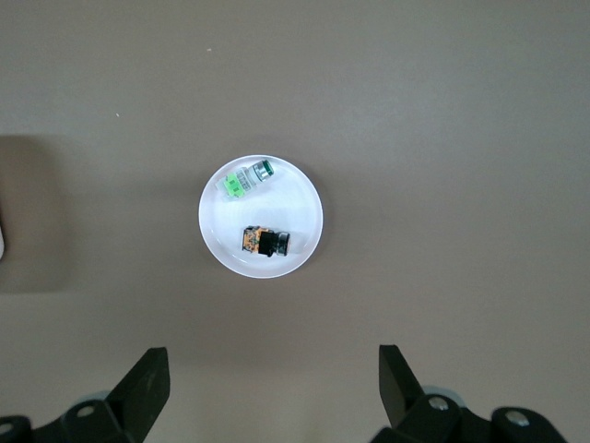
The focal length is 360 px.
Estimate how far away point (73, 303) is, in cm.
59.8
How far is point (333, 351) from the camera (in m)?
0.579
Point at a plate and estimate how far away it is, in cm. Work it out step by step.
Position in the image: (283, 203)
Edges: (199, 216), (322, 216)
Size in pixels = 322 - 199 = 123 px
Real size: about 18.4 cm
Depth = focal length * real size / size in pixels = 360 * 18.4 / 123 = 53.9 cm
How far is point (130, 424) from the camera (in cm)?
11.6
